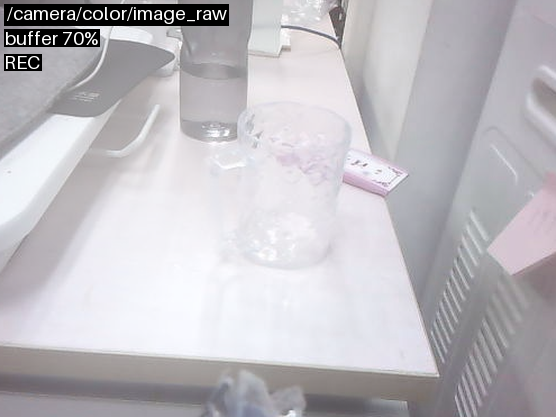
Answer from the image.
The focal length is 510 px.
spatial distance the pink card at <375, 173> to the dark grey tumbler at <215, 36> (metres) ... 0.20
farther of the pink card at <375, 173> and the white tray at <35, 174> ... pink card
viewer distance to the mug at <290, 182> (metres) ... 0.34
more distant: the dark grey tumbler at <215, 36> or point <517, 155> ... dark grey tumbler at <215, 36>
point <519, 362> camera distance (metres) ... 0.40
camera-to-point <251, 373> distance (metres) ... 0.31
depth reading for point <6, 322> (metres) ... 0.32
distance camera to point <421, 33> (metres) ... 0.51
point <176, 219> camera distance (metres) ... 0.42
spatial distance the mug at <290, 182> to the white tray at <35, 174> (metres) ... 0.17
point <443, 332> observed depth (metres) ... 0.56
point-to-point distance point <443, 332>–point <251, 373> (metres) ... 0.32
